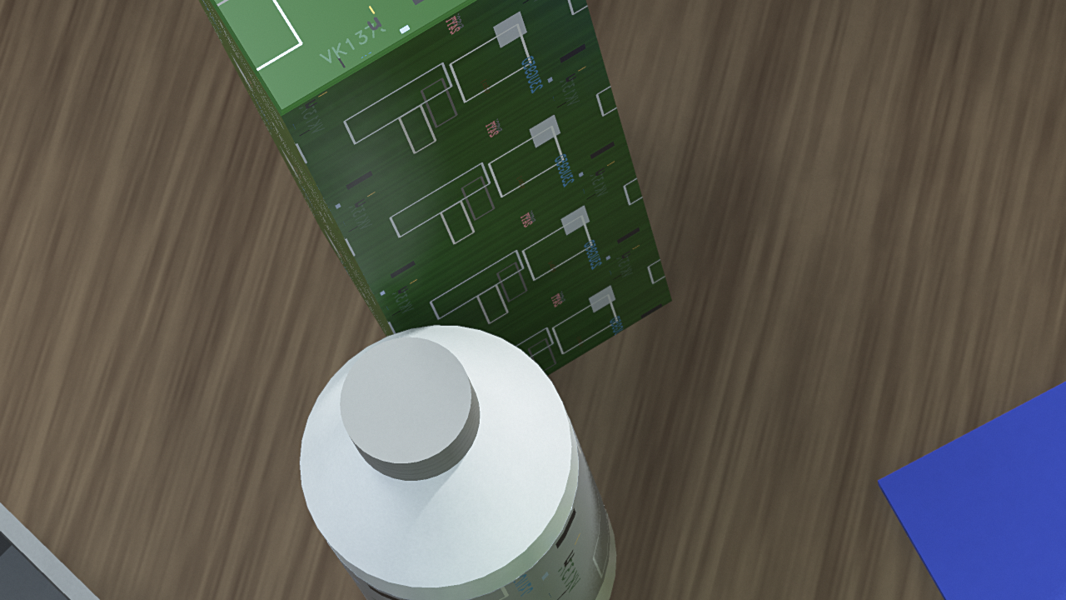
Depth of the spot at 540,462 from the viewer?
Around 78.3 cm.

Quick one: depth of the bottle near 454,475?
Its depth is about 76.9 cm.

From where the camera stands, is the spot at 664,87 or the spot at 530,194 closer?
The nearer one is the spot at 530,194.

